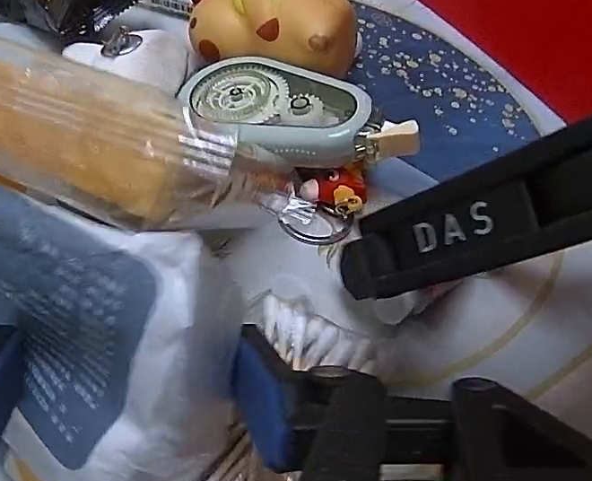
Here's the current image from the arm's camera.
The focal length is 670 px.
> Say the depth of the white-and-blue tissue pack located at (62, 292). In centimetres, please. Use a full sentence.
From where the picture was taken, the white-and-blue tissue pack located at (62, 292) is about 12.7 centimetres away.
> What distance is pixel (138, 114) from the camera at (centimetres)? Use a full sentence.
Pixel (138, 114) sits 13.8 centimetres from the camera.
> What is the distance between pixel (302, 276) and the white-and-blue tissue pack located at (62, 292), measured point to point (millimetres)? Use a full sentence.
Measured in 3D, the distance from pixel (302, 276) to the white-and-blue tissue pack located at (62, 292) is 116 millimetres.
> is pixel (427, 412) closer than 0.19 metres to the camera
Yes
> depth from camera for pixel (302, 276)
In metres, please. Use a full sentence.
The range from the camera to pixel (302, 276) is 0.232 metres.
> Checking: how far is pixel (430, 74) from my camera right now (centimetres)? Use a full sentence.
Measured from the camera, pixel (430, 74) is 32.5 centimetres away.
